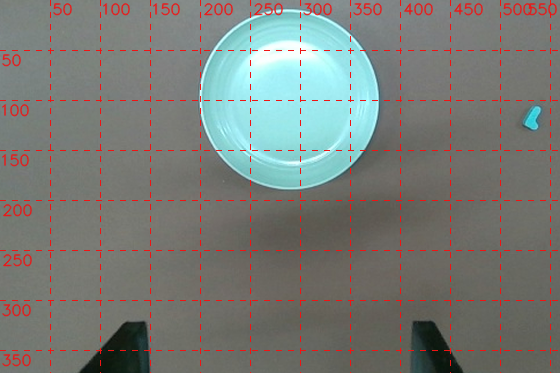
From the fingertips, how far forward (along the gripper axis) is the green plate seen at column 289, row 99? Close to 35.2 cm.
